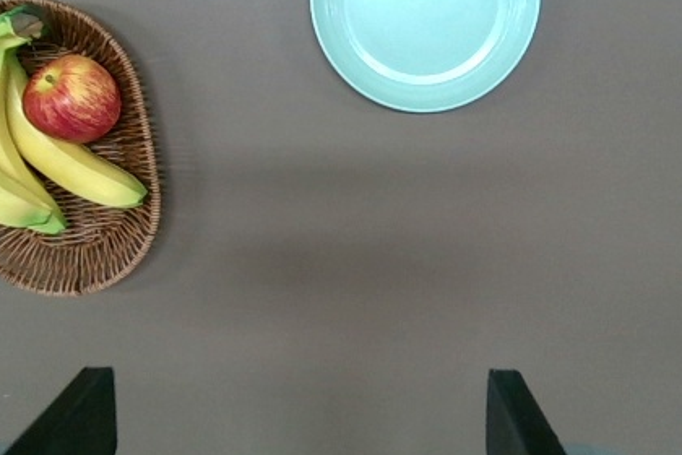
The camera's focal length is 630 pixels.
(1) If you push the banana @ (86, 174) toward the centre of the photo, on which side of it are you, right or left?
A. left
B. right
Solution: A
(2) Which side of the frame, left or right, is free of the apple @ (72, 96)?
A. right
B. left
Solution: A
